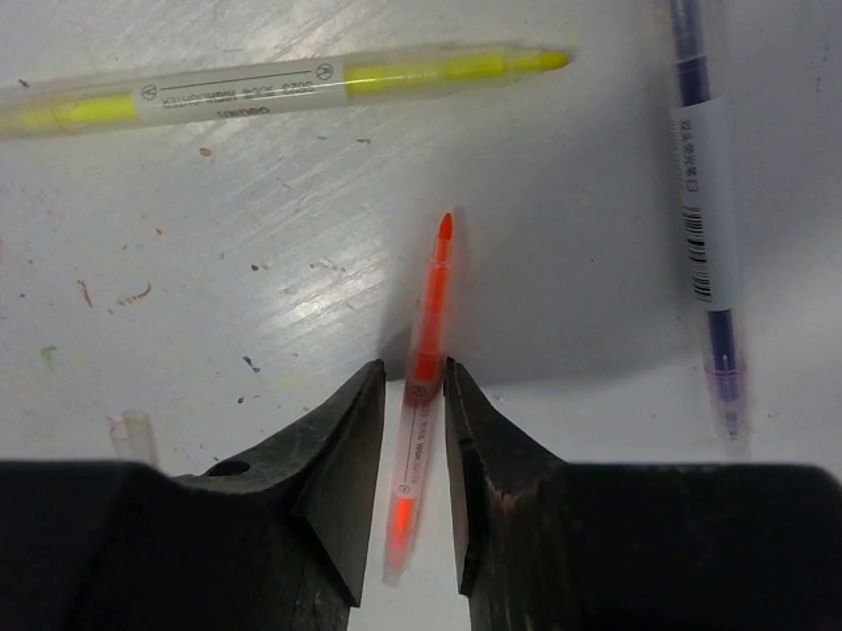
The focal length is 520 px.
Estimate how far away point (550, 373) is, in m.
0.15
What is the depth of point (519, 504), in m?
0.04
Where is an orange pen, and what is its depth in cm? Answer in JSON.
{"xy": [422, 391], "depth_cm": 15.2}
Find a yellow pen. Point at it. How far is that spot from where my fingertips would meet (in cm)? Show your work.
Where the fingertips would meet: at (412, 377), depth ≈ 14.9 cm
Yellow pen: at (332, 82), depth ≈ 11.2 cm
Ahead = object depth − fingertip depth = 11.2 − 14.9 = -3.7 cm
Right of the fingertips ≈ -1.6 cm
Down from the fingertips ≈ -6.9 cm
Straight-line distance = √(ahead² + right² + down²) = √((-3.7)² + (-1.6)² + (-6.9)²) = 8.0 cm
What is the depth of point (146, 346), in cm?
15.8
